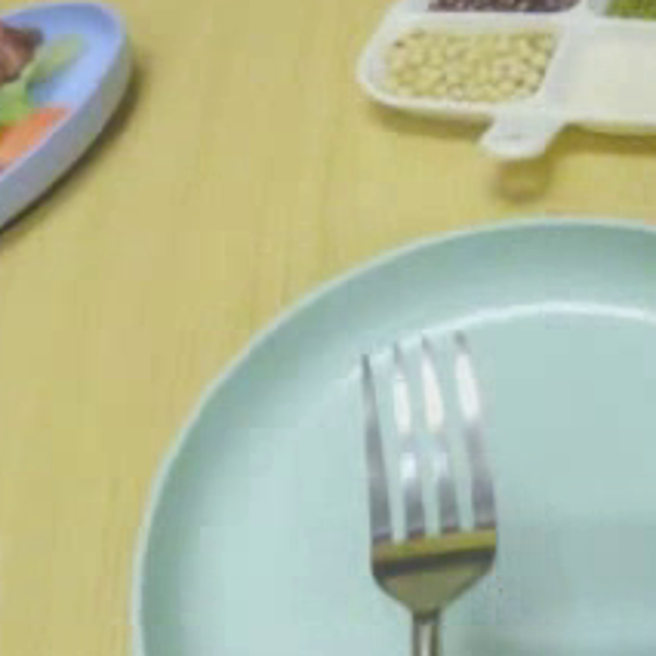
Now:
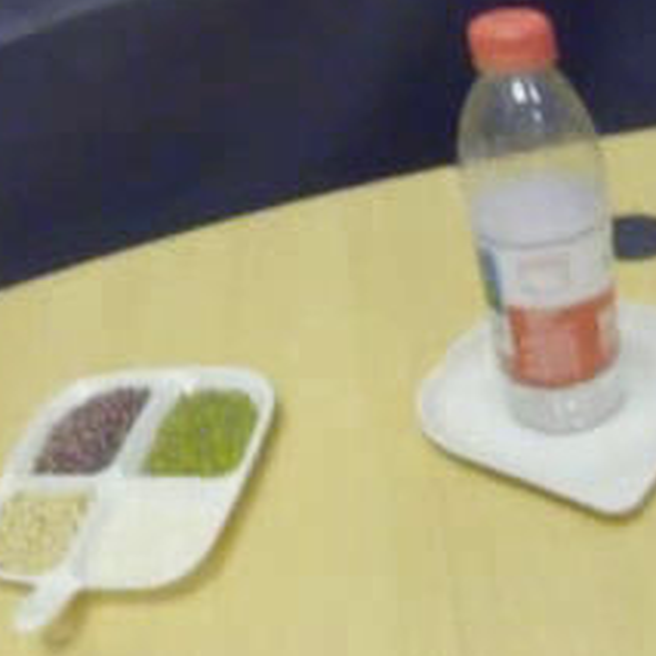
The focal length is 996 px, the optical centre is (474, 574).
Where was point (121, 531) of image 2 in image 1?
[605, 73]
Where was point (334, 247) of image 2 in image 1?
out of view
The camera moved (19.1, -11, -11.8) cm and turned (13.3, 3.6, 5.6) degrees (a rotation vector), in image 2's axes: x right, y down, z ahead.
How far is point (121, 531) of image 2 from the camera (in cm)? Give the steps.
In image 1: (605, 73)
Lens distortion: too large to triangulate
Estimated depth ≈ 48.6 cm
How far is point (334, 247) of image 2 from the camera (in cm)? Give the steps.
In image 1: out of view, so can't triangulate
Estimated depth ≈ 66.0 cm
